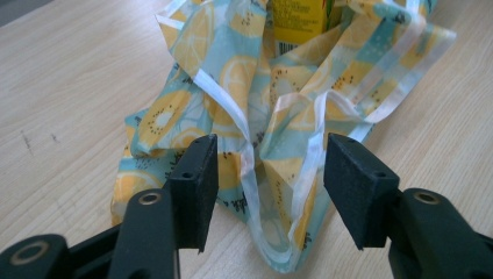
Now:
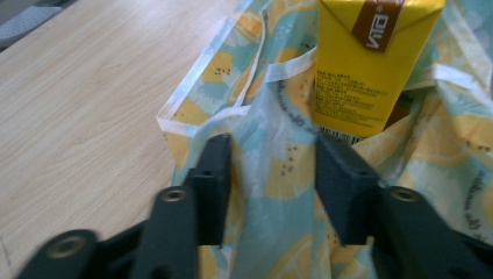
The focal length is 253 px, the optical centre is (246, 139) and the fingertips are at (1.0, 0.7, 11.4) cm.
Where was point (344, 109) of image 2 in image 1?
[292, 17]
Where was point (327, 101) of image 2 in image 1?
[280, 12]
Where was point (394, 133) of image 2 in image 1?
[329, 36]
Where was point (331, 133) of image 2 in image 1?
[287, 46]
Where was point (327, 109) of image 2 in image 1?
[281, 20]
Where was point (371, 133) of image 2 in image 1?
[311, 37]
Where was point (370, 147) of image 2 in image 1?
[309, 46]
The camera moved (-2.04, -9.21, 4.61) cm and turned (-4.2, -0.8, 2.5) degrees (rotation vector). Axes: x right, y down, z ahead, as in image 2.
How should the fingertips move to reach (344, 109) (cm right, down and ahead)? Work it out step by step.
Match in image 1: (292, 17)
Lens distortion: small
Without the rotation = (292, 17) rotated by (4.2, 0.8, -2.5) degrees = (292, -9)
Shift in y = -9 - 109 = -118 px
Pixels from centre = -9 - 139 = -148 px
Depth = (focal length * move down - pixels from centre * move ahead) / shift = (253 * (-9.21) - (-148) * 4.61) / (-118) = (-2330.13 - (-682.28)) / (-118) = -1647.85 / (-118) = 14.0 cm
Right of the camera = (x - centre x) * depth / focal length = (344 - 246) * 14.0 / 253 = 5.4 cm
Down from the camera = (y - centre y) * depth / focal length = (109 - 139) * 14.0 / 253 = -1.7 cm
From the fingertips = (right, down, depth) - fingertips = (5.4, -1.7, 14.0) - (1.0, 0.7, 11.4) = (4.4, -2.4, 2.6) cm
Between the fingers? no
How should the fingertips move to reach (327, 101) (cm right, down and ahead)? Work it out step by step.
Match in image 1: (280, 12)
Lens distortion: small
Without the rotation = (280, 12) rotated by (4.2, 0.8, -2.5) degrees = (279, -14)
Shift in y = -14 - 101 = -115 px
Pixels from centre = -14 - 139 = -153 px
Depth = (focal length * move down - pixels from centre * move ahead) / shift = (253 * (-9.21) - (-153) * 4.61) / (-115) = (-2330.13 - (-705.33)) / (-115) = -1624.8 / (-115) = 14.1 cm
Right of the camera = (x - centre x) * depth / focal length = (327 - 246) * 14.1 / 253 = 4.5 cm
Down from the camera = (y - centre y) * depth / focal length = (101 - 139) * 14.1 / 253 = -2.1 cm
From the fingertips = (right, down, depth) - fingertips = (4.5, -2.1, 14.1) - (1.0, 0.7, 11.4) = (3.5, -2.8, 2.7) cm
Between the fingers? no
